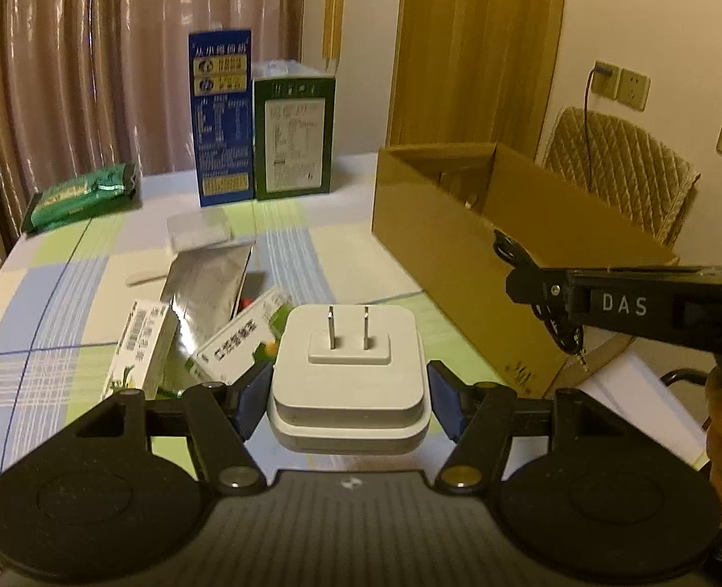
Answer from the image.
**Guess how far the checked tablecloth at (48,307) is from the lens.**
354 millimetres from the camera.

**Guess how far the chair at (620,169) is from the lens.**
696 millimetres from the camera.

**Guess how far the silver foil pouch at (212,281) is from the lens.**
353 millimetres from the camera.

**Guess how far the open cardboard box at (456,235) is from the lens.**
358 millimetres from the camera.

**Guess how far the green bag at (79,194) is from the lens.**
487 millimetres from the camera.

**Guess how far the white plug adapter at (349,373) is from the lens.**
133 millimetres from the camera.

